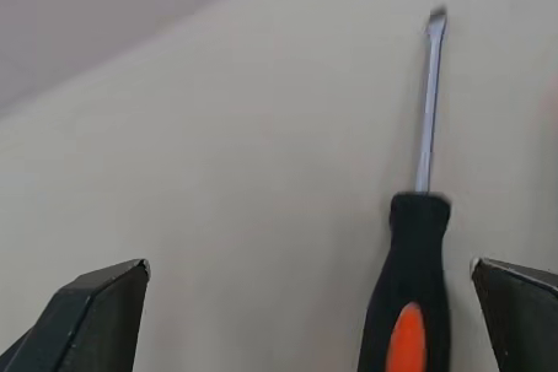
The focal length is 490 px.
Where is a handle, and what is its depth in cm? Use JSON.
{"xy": [402, 348], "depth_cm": 12.4}
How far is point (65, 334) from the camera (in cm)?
6.7
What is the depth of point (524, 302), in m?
0.083
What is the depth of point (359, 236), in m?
0.154
